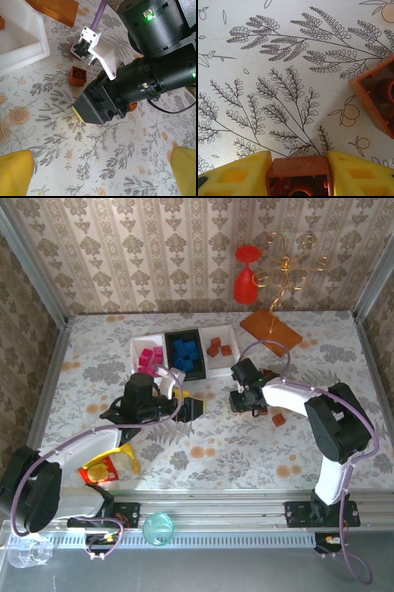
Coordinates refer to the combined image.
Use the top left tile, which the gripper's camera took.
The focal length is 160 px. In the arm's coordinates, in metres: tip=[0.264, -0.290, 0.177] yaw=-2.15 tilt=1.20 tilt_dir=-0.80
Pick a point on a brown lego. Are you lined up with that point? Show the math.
Brown lego: pixel (77, 76)
Where the gripper would land if lowered vertically: (40, 195)
Error right in the image ≈ 0.022 m
Error up in the image ≈ 0.206 m
Image right, in the arm's axes = (cos(yaw), sin(yaw)) = (cos(-2.15), sin(-2.15)) = (-0.547, -0.837)
Image up, in the arm's axes = (-sin(yaw), cos(yaw)) = (0.837, -0.547)
Move = error right * image right + error up * image up = 0.022 * (-0.547, -0.837) + 0.206 * (0.837, -0.547) = (0.160, -0.131) m
Goal = tip + move = (0.264, -0.290) + (0.160, -0.131) = (0.424, -0.421) m
Length of the move = sqrt(0.160^2 + (-0.131)^2) = 0.207 m
Lined up (within 0.02 m)? 0.207 >= 0.02, so no
